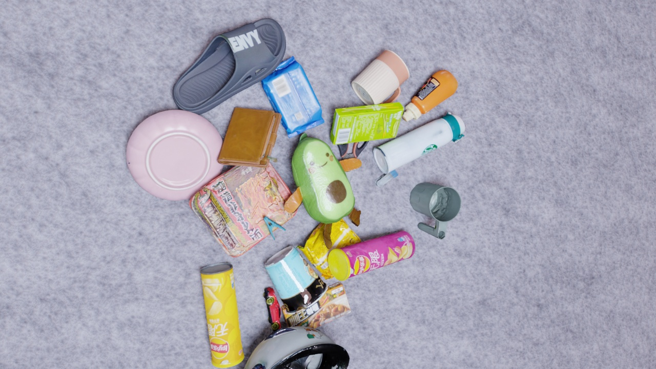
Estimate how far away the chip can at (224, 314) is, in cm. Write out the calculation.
Edge pixels: (215, 263), (229, 367)
Physical span across the line of sight ≈ 22.6 cm
Apparent span = √((229 - 215)² + (367 - 263)²) = 105 px
Focal length ≈ 470 px
Distance from the camera = focal length · physical span / apparent span = 470 · 22.6 / 105 = 101.2 cm
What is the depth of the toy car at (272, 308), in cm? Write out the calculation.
Edge pixels: (269, 286), (277, 329)
Physical span across the line of sight ≈ 9.9 cm
Apparent span = √((277 - 269)² + (329 - 286)²) = 44 px
Distance from the camera = focal length · physical span / apparent span = 470 · 9.9 / 44 = 105.8 cm
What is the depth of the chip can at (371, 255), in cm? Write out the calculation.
Edge pixels: (328, 267), (415, 243)
Physical span across the line of sight ≈ 20.4 cm
Apparent span = √((415 - 328)² + (267 - 243)²) = 90 px
Distance from the camera = focal length · physical span / apparent span = 470 · 20.4 / 90 = 106.5 cm
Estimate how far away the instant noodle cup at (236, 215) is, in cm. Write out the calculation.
Edge pixels: (209, 230), (281, 177)
Physical span across the line of sight ≈ 18.9 cm
Apparent span = √((281 - 209)² + (230 - 177)²) = 89 px
Distance from the camera = focal length · physical span / apparent span = 470 · 18.9 / 89 = 99.8 cm
